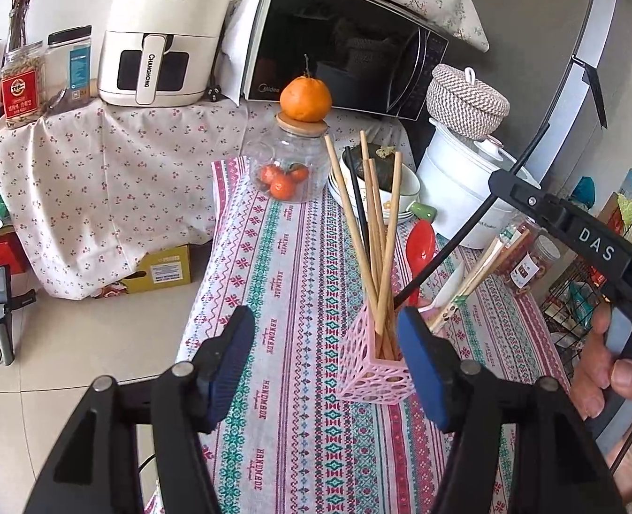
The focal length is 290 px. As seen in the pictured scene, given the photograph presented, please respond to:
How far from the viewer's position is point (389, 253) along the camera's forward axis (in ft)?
0.61

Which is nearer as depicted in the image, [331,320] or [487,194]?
[331,320]

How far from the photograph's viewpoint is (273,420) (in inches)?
9.27

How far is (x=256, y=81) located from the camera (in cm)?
42.1

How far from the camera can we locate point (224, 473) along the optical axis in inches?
7.32

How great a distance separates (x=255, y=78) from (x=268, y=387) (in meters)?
0.46

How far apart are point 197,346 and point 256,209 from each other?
23.4cm

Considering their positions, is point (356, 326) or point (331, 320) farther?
point (331, 320)

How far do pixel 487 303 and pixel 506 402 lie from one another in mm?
434

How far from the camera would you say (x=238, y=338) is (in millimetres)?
95

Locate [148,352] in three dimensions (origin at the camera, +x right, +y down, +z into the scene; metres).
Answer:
(-0.358, 0.209, 0.518)

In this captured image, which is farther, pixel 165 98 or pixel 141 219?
pixel 141 219

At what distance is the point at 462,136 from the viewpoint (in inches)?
18.18

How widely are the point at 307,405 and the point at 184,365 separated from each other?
214 millimetres

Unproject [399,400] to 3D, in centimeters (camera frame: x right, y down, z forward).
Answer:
(8.4, 14.9, 26.3)

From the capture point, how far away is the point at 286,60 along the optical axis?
414 millimetres

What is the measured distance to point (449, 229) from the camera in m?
0.49
